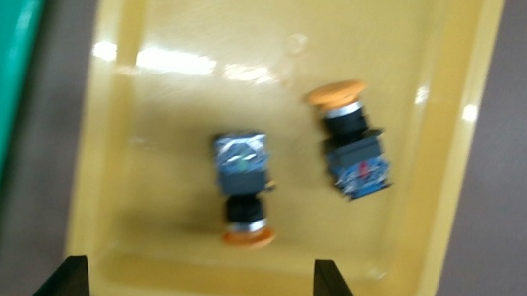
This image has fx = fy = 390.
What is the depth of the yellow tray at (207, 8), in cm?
26.6
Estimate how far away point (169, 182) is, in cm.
28.0
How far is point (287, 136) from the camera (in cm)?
28.7
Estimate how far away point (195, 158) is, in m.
0.28
